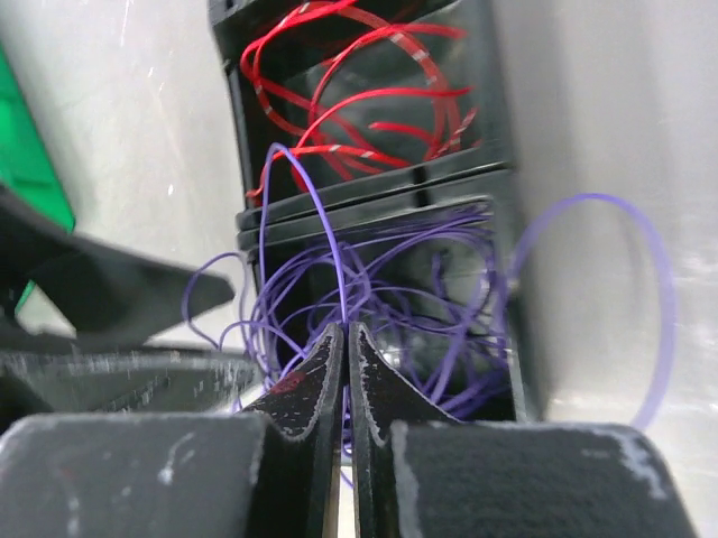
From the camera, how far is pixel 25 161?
45.0cm

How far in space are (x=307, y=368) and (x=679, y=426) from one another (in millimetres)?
196

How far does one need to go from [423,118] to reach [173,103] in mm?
234

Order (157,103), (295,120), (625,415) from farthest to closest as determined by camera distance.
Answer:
1. (157,103)
2. (295,120)
3. (625,415)

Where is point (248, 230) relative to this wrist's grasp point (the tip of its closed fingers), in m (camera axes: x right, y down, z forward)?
(-0.053, -0.042, 0.078)

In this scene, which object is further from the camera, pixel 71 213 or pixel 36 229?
pixel 71 213

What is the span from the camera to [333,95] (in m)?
0.28

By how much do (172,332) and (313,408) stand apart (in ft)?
1.14

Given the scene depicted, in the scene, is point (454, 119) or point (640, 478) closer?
point (640, 478)

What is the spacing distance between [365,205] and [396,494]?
0.537 feet

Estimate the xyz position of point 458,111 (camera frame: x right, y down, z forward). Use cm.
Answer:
(5.5, -8.9, 24.2)

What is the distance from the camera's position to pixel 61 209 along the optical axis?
0.45 m

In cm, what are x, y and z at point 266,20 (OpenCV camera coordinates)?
(-4.9, -13.4, 23.1)

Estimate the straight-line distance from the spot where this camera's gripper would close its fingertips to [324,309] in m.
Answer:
0.14

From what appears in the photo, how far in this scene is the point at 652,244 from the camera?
0.20 metres

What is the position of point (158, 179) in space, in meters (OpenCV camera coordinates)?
(-0.177, -0.082, 0.387)

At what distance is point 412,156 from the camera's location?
0.846ft

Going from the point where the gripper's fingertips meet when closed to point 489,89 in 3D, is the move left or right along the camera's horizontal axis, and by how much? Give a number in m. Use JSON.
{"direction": "right", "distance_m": 0.052}

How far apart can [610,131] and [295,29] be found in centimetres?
17.6

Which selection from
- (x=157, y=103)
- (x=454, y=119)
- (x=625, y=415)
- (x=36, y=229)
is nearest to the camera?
(x=36, y=229)

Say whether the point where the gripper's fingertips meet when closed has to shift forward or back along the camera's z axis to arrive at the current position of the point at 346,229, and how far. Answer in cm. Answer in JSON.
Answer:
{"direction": "forward", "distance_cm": 5.0}

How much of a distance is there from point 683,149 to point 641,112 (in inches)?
0.99

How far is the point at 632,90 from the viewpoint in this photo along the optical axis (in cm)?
20.3

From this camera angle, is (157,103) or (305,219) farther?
(157,103)

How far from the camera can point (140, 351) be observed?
151 millimetres

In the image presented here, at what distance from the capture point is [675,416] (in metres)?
0.20

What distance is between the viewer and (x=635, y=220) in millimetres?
206
